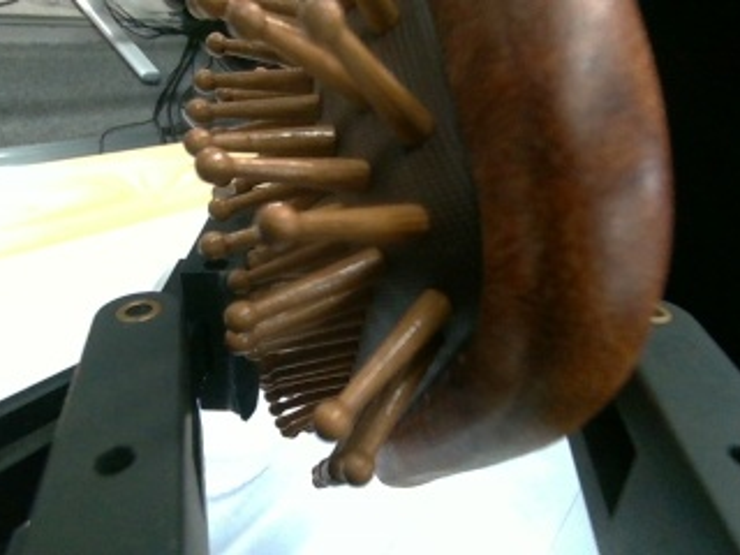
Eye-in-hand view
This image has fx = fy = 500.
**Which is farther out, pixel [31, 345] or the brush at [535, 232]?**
Pixel [31, 345]

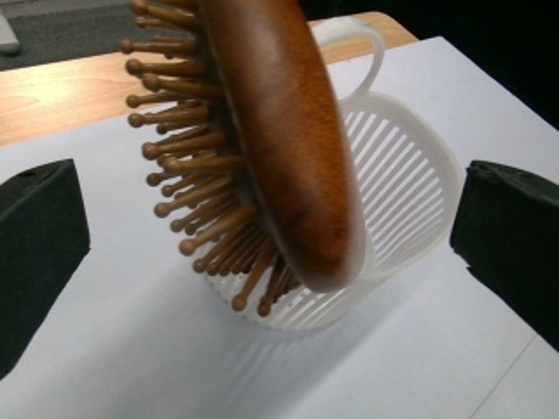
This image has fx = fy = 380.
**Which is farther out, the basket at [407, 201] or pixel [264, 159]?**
The basket at [407, 201]

